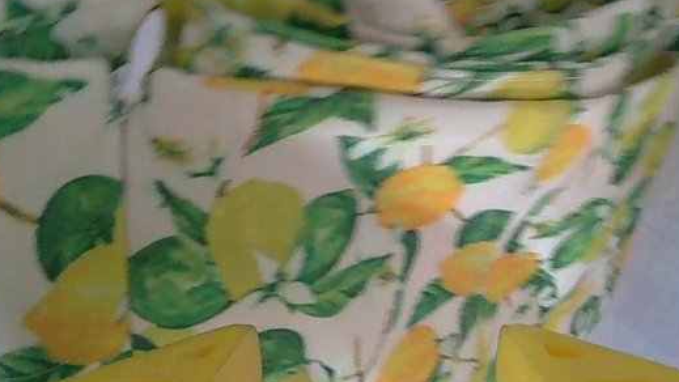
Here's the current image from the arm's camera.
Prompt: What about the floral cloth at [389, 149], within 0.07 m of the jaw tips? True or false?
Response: True

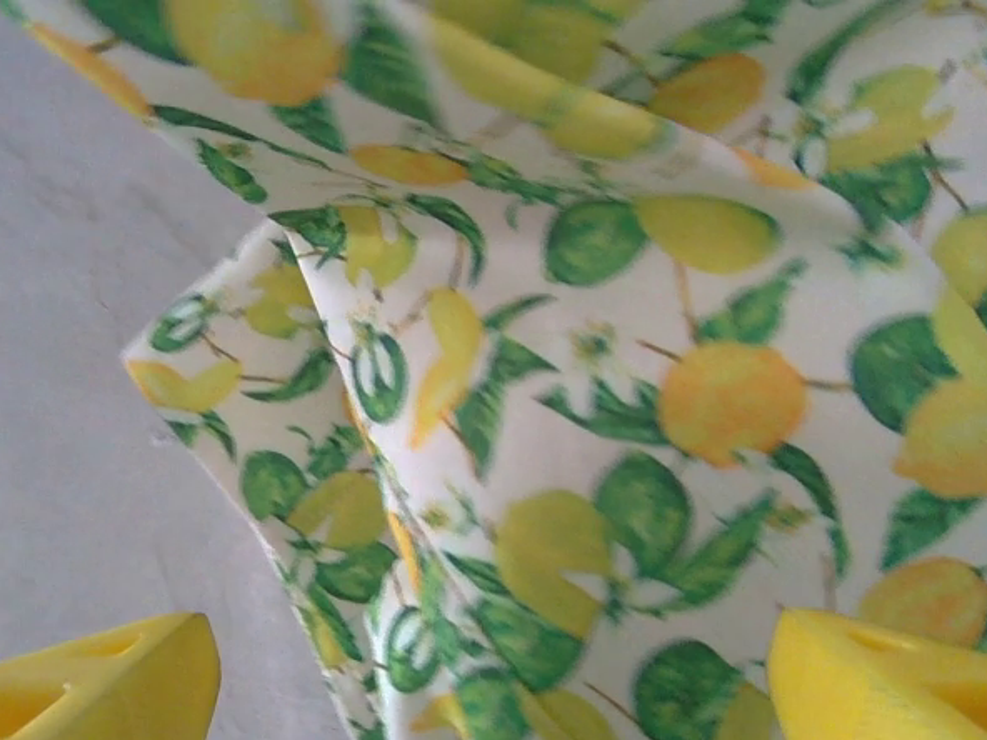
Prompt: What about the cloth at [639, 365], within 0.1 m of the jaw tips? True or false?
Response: True

